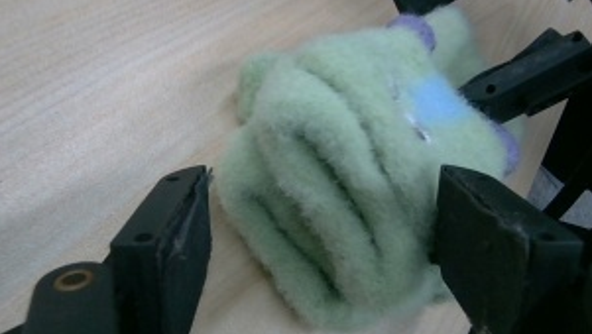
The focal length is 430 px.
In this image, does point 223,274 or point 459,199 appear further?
point 223,274

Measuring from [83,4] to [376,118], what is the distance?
0.093 meters

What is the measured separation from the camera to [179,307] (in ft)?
0.244

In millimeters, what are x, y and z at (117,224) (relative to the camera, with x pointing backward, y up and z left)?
(-108, -15, 46)

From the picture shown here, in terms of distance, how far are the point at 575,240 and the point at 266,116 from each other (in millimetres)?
64

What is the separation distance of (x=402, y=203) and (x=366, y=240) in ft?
0.059

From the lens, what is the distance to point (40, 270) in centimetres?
9.6

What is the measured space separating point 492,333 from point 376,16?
0.497 ft

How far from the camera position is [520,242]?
67mm

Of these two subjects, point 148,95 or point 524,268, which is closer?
point 524,268

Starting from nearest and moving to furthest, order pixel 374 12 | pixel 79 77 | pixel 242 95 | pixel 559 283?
pixel 559 283, pixel 79 77, pixel 242 95, pixel 374 12

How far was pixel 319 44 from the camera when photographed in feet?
0.343

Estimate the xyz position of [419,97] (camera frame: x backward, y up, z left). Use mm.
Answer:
(-117, 19, -34)

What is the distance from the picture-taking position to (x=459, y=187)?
85 mm

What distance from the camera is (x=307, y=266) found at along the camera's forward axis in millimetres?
116

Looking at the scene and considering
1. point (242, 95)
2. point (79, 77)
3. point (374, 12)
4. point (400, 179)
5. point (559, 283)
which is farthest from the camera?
point (374, 12)

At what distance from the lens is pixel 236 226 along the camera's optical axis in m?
0.120

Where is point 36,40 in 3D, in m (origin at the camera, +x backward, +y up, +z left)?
(-0.114, 0.034, 0.071)

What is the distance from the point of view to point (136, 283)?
67 mm

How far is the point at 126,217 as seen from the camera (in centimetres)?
11.0

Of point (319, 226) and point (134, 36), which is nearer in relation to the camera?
point (319, 226)

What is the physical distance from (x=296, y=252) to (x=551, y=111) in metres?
0.193

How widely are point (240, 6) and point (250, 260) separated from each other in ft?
0.298
